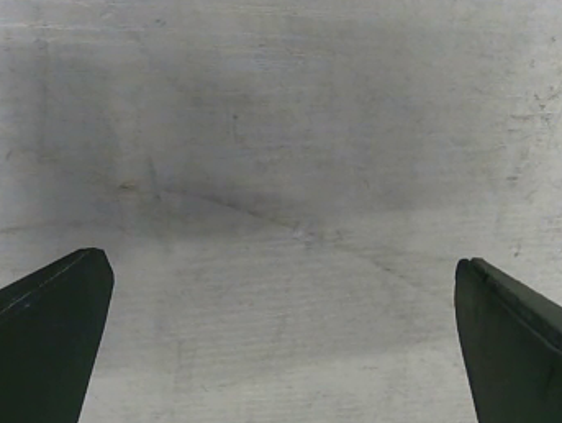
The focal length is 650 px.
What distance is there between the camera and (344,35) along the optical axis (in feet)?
0.49

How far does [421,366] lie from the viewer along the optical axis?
0.679 ft

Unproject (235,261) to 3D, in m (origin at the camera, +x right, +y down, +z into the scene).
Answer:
(-0.012, 0.013, 0.175)

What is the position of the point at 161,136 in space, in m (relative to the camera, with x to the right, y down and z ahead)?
(-0.028, -0.018, 0.154)

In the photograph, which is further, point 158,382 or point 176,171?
point 158,382

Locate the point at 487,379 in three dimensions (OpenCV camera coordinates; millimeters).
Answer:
(40, 32, 124)

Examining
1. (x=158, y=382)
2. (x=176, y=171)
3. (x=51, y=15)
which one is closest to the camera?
(x=51, y=15)

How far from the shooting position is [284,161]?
0.534ft

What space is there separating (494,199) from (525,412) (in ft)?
0.29

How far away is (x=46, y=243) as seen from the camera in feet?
0.54

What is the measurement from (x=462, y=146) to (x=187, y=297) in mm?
85

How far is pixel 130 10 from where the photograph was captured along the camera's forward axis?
139mm

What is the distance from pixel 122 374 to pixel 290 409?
55 millimetres

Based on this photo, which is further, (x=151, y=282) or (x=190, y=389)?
(x=190, y=389)

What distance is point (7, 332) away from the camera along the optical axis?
0.10m

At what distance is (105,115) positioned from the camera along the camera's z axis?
0.491 feet

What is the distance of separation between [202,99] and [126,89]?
17mm

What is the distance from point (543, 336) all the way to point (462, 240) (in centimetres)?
9.1

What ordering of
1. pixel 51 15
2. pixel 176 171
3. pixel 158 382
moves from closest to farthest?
pixel 51 15 → pixel 176 171 → pixel 158 382

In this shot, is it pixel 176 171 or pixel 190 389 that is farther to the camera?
pixel 190 389

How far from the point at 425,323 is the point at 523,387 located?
0.313ft

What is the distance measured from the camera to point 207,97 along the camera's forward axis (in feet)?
0.50

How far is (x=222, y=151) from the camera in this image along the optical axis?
0.16 meters
